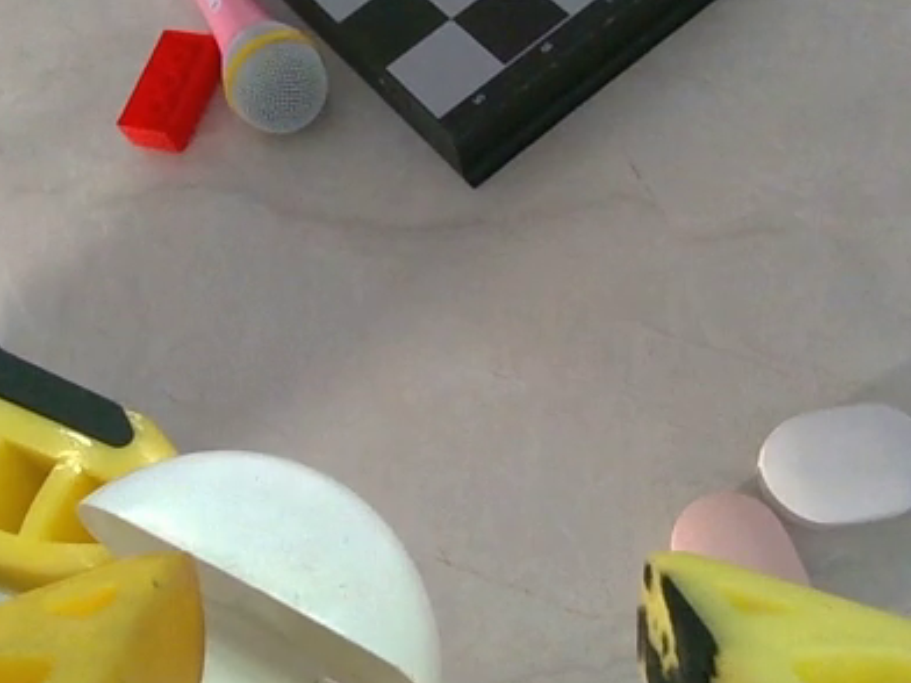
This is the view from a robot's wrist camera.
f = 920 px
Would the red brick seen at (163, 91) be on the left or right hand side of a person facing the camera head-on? right
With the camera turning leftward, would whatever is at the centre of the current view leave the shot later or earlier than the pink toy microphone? earlier
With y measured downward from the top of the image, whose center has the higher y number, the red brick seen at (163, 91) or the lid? the lid
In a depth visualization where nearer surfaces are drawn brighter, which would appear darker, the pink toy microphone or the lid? the pink toy microphone
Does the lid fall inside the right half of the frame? no
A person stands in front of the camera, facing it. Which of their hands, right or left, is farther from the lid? left
